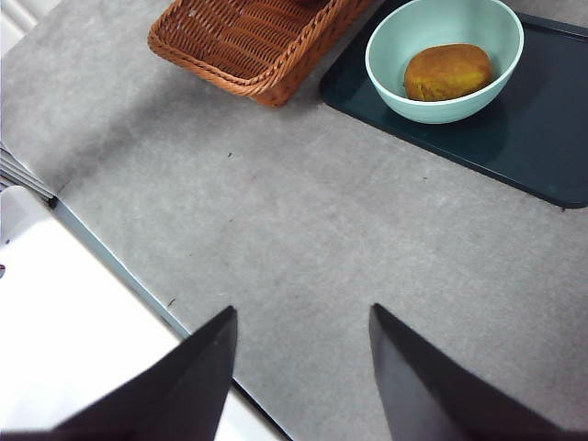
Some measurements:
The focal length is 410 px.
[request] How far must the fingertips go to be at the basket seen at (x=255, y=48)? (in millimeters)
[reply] About 421 mm.
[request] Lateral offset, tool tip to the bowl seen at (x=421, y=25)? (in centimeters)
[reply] 10.8 cm right, approximately.
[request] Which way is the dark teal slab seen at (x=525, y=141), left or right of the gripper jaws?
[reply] Right!
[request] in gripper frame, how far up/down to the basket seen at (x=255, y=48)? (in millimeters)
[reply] You'd move 83 mm up.
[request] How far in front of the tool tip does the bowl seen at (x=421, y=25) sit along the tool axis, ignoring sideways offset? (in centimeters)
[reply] The bowl seen at (x=421, y=25): 30.8 cm.
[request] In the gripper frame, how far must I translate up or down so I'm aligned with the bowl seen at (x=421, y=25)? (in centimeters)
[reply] Move the gripper 9.9 cm up.
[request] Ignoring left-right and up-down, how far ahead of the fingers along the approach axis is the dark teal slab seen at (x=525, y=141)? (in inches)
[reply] Roughly 9.1 in.
